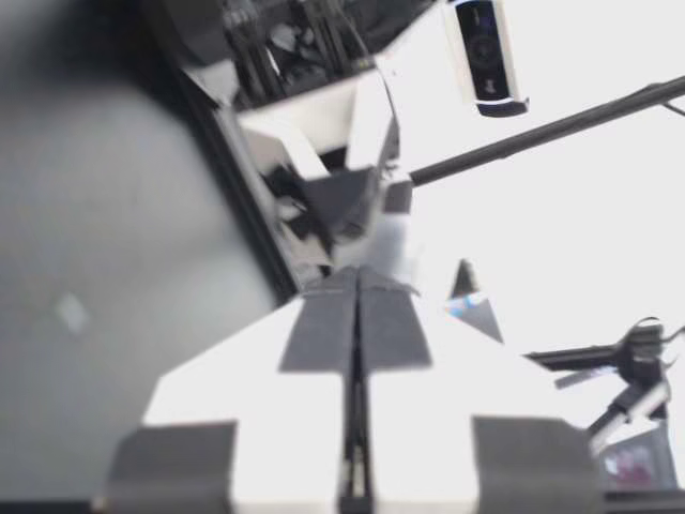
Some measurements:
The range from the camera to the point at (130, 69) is 0.522 meters.
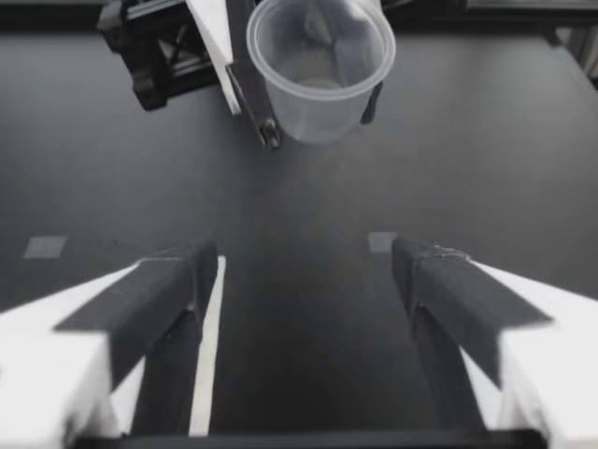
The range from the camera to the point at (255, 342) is 0.317 meters.
